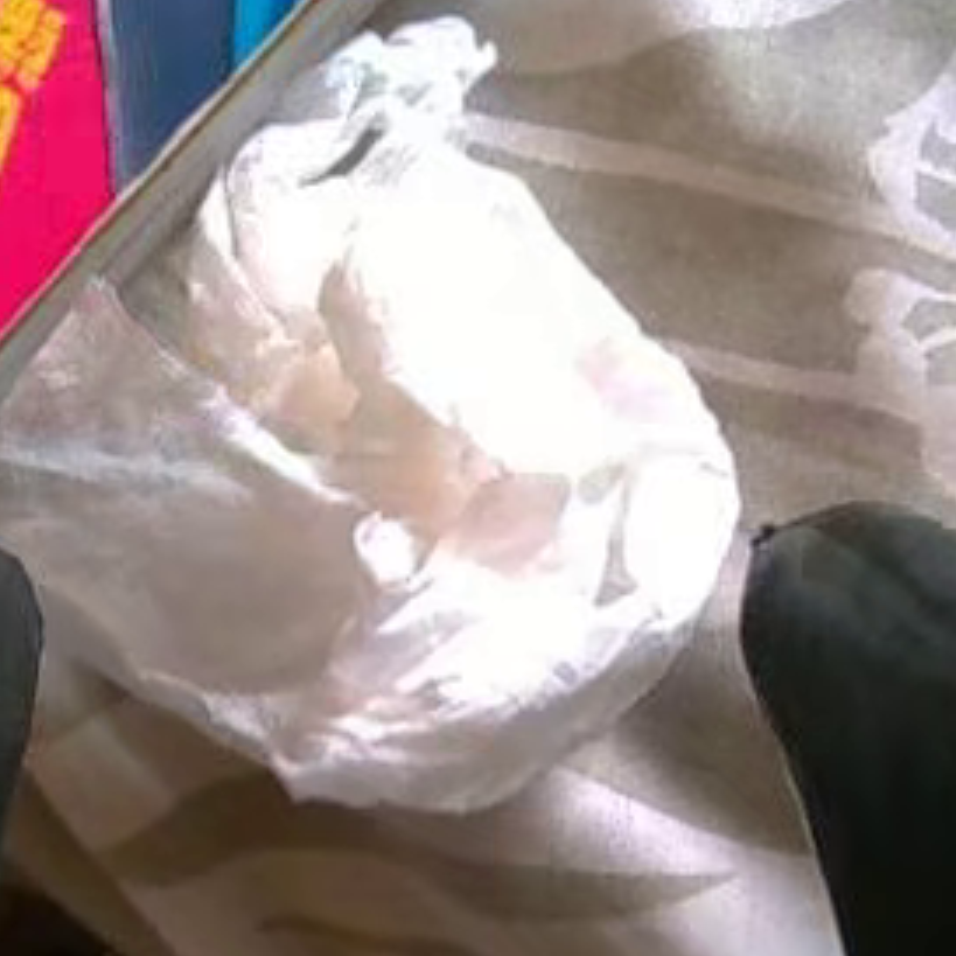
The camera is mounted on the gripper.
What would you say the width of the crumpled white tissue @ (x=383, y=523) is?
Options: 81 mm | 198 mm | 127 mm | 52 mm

52 mm

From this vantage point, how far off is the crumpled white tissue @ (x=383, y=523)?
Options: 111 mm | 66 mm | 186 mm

111 mm

